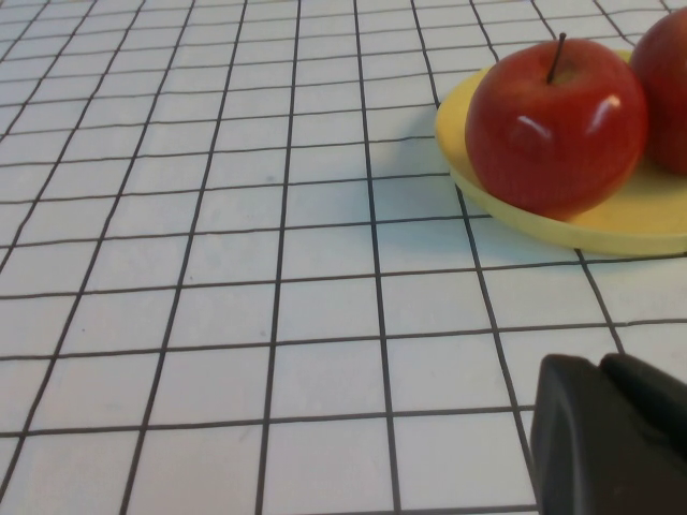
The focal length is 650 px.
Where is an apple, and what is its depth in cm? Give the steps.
Location: (556, 123)
Edges: (522, 49), (592, 206)
Size in pixels = sqrt((592 - 522)^2 + (206 - 49)^2) = 172 px
Physical size ≈ 8.1 cm
Distance = focal length * physical size / size in pixels = 650 * 8.1 / 172 = 30.6 cm
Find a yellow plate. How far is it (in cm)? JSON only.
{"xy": [642, 220], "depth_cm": 32.2}
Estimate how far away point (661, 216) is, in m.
0.323
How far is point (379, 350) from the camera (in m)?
0.279
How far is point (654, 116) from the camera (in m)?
0.317
